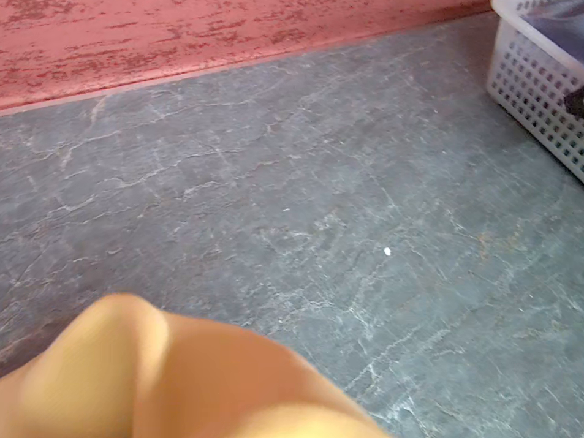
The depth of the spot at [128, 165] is 412 millimetres.
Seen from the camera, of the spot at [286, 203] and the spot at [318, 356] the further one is the spot at [286, 203].
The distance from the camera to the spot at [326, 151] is 473 millimetres.
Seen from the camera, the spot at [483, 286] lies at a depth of 422 millimetres.
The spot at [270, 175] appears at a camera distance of 440 millimetres.
